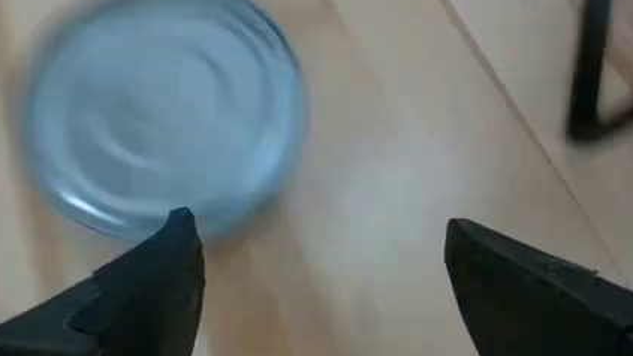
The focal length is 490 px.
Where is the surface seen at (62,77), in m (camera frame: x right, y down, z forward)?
(-0.076, -0.030, 0.138)

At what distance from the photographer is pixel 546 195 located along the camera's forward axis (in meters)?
0.17

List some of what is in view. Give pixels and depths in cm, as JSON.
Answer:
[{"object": "blue lid", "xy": [159, 105], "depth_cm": 13.9}]

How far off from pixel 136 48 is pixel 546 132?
0.472 feet

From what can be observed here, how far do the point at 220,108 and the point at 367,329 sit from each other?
8.2 centimetres

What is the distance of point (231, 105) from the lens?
14.1 cm

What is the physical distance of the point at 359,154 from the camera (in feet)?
0.57

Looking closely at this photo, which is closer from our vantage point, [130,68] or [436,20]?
[130,68]

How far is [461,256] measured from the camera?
3.95 inches

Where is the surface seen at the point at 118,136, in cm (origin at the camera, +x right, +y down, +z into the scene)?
(-5.7, -1.2, 13.6)

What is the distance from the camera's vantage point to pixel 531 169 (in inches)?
6.86

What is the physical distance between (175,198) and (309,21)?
9.4 cm

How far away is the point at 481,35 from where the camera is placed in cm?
19.0

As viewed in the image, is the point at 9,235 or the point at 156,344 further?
the point at 9,235

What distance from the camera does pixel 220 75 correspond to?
14.3 centimetres

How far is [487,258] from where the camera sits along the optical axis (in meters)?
0.09

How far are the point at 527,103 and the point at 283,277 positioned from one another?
10.9cm

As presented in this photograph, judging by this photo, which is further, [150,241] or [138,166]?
[138,166]
